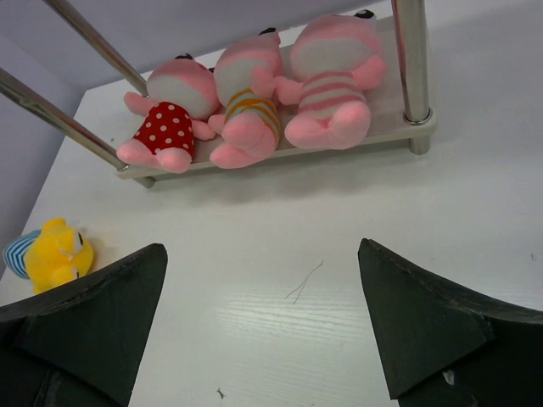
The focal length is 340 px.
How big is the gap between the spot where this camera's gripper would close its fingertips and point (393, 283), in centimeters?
6.1

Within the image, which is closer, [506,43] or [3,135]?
[506,43]

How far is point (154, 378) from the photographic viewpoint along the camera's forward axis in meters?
0.443

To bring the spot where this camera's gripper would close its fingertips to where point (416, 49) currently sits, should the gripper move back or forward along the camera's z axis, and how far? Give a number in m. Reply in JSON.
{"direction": "forward", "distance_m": 0.142}

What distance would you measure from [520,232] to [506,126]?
13.5 centimetres

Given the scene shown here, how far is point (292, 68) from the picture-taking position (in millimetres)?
397

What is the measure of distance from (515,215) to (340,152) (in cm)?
22.2

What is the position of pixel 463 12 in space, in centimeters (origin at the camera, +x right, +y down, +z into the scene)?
(28.4, -28.9, 49.5)

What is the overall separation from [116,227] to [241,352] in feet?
1.125

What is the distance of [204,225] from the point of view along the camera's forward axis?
52.3cm

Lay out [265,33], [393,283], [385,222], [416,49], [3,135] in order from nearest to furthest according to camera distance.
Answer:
[393,283] < [416,49] < [385,222] < [265,33] < [3,135]

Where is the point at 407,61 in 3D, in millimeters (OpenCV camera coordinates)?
(123, -132, 305)

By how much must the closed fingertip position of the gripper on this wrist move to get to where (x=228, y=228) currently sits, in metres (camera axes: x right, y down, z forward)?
(-0.061, 0.015, 0.352)

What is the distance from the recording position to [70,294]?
88mm

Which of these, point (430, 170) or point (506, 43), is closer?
point (430, 170)

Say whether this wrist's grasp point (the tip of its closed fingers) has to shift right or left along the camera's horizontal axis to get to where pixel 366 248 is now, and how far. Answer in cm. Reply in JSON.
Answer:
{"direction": "right", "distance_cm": 4.4}

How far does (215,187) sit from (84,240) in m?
0.239

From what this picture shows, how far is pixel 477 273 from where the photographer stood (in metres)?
0.343

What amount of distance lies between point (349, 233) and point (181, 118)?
0.903 feet

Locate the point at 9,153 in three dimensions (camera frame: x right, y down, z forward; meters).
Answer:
(-0.597, -0.120, 0.751)

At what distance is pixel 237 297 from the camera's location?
0.445 metres

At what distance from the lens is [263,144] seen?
15.50 inches

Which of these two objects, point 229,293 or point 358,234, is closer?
point 358,234

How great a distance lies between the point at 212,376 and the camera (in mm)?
412

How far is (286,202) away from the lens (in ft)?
1.569

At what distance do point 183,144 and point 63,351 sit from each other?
1.346 feet

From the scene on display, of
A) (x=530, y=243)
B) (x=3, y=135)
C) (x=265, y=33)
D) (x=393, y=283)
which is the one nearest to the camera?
(x=393, y=283)
